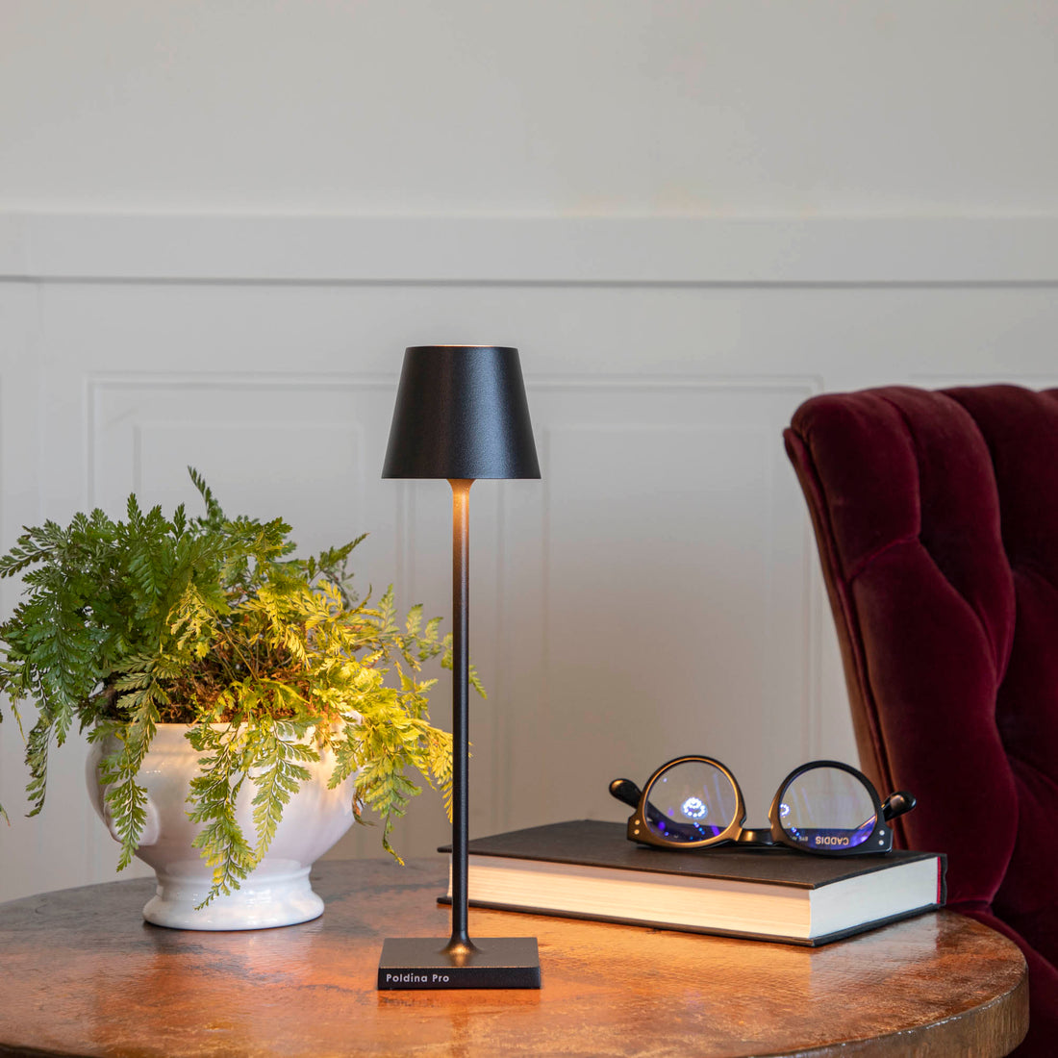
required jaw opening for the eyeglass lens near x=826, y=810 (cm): 5.0
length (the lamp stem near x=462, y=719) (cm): 22.1
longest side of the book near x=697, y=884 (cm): 25.4
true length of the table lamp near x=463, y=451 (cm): 29.5
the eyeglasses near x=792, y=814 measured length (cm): 15.7
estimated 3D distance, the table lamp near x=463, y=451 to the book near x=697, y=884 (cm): 24.9
